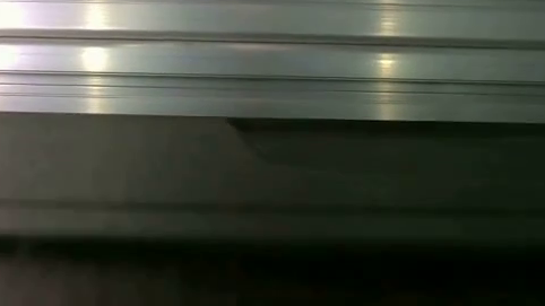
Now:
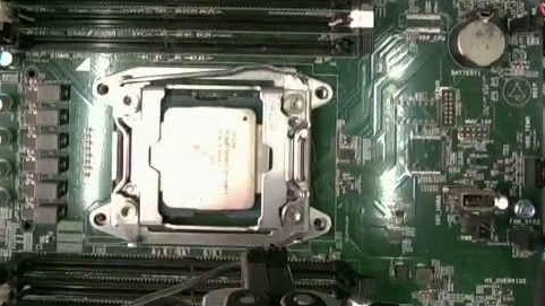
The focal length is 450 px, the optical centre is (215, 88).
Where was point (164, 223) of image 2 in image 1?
out of view
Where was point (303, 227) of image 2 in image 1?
out of view
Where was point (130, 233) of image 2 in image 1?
out of view
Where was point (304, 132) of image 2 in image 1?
out of view
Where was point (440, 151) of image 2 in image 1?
out of view
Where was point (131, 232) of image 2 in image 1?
out of view
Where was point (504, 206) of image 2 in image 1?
out of view
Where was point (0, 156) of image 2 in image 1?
out of view
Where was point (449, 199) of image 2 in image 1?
out of view
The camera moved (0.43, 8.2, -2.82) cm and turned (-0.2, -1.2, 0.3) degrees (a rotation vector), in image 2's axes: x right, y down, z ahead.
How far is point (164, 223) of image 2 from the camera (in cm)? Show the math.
Match in image 1: out of view, so can't triangulate
Depth ≈ 18.7 cm
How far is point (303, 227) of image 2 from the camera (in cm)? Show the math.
Match in image 1: out of view, so can't triangulate
Depth ≈ 18.5 cm
